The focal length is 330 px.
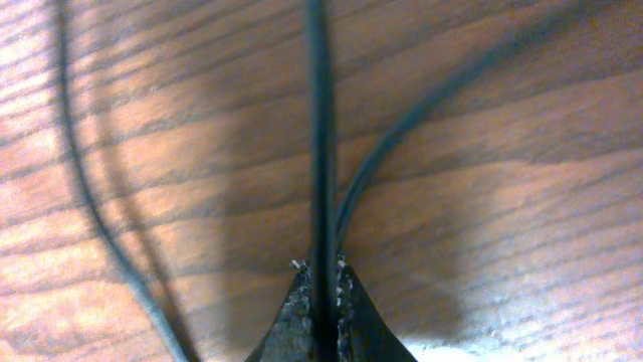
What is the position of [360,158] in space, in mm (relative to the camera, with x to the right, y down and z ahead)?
(13, -6, 99)

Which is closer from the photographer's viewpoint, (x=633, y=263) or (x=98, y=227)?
(x=633, y=263)

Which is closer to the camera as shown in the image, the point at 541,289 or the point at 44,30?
the point at 541,289

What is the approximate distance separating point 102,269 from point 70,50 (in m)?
0.077

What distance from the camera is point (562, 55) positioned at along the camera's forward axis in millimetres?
91

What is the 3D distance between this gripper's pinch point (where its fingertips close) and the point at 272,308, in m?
0.017

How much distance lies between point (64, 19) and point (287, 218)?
0.343 feet

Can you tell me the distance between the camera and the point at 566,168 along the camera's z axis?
9.1 centimetres

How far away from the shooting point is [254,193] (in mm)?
103

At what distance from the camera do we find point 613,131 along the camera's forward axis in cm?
9.0

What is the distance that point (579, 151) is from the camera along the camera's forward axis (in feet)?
0.298

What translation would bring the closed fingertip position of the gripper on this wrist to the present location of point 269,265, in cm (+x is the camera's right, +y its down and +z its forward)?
(-1.5, -0.8, 0.8)

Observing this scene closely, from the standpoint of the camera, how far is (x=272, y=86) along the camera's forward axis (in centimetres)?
10.3

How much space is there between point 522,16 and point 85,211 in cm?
15.2

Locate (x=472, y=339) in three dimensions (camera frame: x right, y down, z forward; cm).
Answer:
(4.5, 4.7, 9.5)

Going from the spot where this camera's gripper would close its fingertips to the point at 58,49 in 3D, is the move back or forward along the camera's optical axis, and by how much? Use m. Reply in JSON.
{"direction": "forward", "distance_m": 0.018}

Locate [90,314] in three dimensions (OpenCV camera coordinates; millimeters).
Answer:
(-78, 46, 111)

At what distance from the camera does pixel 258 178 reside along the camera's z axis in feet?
0.338

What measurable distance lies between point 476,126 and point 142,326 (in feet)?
0.408

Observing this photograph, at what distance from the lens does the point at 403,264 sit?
97mm

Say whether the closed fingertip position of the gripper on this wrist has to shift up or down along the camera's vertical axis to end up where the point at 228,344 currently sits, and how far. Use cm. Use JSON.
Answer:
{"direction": "down", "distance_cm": 1.8}

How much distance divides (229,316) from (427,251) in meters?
0.065

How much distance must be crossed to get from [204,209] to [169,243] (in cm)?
1.7

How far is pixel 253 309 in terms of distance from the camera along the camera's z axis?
10.3cm
